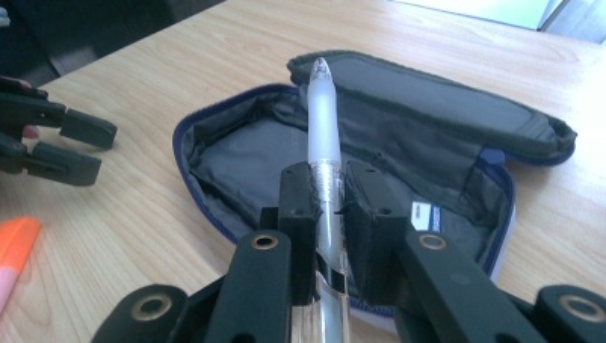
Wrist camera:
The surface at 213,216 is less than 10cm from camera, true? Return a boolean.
false

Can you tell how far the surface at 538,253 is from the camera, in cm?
roughly 19.4cm

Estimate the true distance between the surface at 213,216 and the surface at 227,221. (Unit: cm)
roughly 0.9cm

